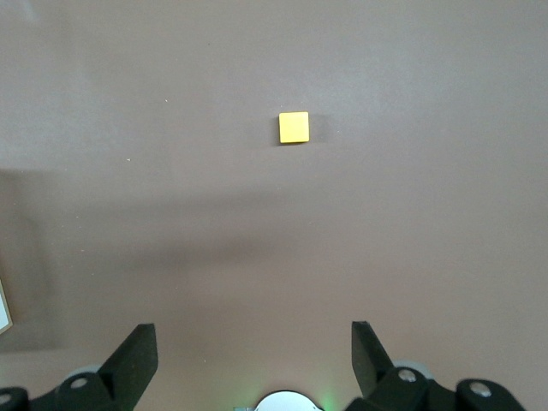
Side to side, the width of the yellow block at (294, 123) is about 1.9 in.
